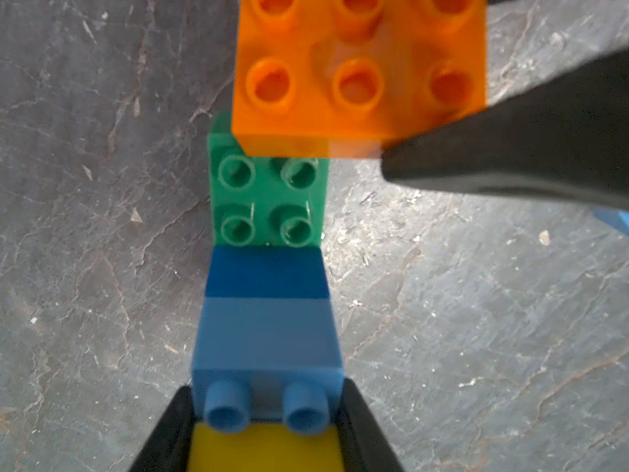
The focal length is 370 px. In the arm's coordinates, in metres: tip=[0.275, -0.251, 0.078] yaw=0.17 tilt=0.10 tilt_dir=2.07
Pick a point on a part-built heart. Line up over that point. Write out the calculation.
Part-built heart: pixel (264, 334)
Spot straight below the gripper: (265, 268)
Offset right in the picture ≈ 0.001 m
Offset up in the picture ≈ 0.027 m, ignoring height (the point only appears below the landing spot because of the viewpoint)
Picture right, in the arm's axes = (cos(yaw), sin(yaw)) = (cos(0.17), sin(0.17)) = (0.986, 0.169)
Picture up, in the arm's axes = (-sin(yaw), cos(yaw)) = (-0.169, 0.986)
Move = offset right × picture right + offset up × picture up = 0.001 × (0.986, 0.169) + 0.027 × (-0.169, 0.986) = (-0.004, 0.027) m
New position = tip + move = (0.275, -0.251) + (-0.004, 0.027) = (0.271, -0.224) m
Distance to move = √((-0.004)² + 0.027²) = 0.027 m
Lined up already (within 0.02 m)? 0.027 ≥ 0.02, so no
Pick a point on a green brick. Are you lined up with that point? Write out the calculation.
Green brick: pixel (269, 202)
Spot straight below the gripper: (265, 268)
Offset right in the picture ≈ 0.002 m
Offset up in the picture ≈ 0.046 m
Picture right, in the arm's axes = (cos(yaw), sin(yaw)) = (cos(0.17), sin(0.17)) = (0.986, 0.169)
Picture up, in the arm's axes = (-sin(yaw), cos(yaw)) = (-0.169, 0.986)
Move = offset right × picture right + offset up × picture up = 0.002 × (0.986, 0.169) + 0.046 × (-0.169, 0.986) = (-0.006, 0.046) m
New position = tip + move = (0.275, -0.251) + (-0.006, 0.046) = (0.269, -0.205) m
Distance to move = √((-0.006)² + 0.046²) = 0.046 m
Lined up (within 0.02 m)? 0.046 ≥ 0.02, so no
